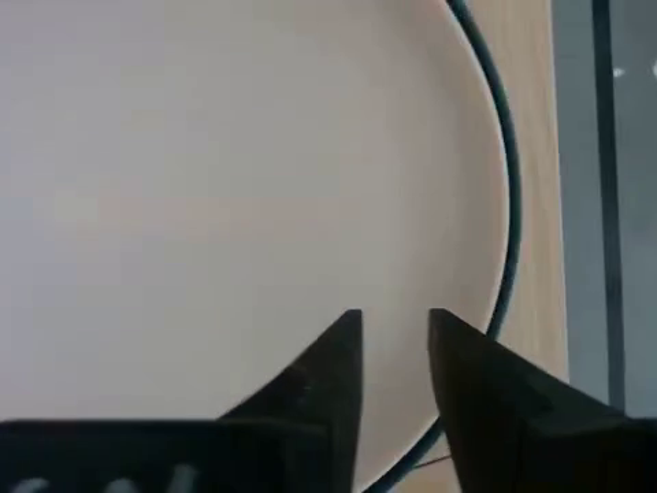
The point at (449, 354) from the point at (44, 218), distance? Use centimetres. 16.8 centimetres
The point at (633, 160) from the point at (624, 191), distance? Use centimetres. 9.3 centimetres
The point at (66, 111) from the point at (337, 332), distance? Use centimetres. 15.4 centimetres
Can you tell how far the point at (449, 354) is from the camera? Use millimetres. 86 millimetres
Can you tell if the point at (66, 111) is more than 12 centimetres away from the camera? yes
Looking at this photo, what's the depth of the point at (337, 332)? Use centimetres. 9.0 centimetres
